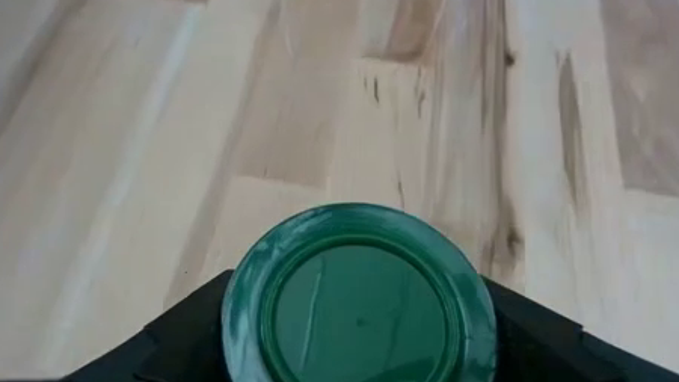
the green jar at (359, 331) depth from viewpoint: 7.5 centimeters
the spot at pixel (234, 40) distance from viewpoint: 26.8 centimeters
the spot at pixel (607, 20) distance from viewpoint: 29.2 centimeters
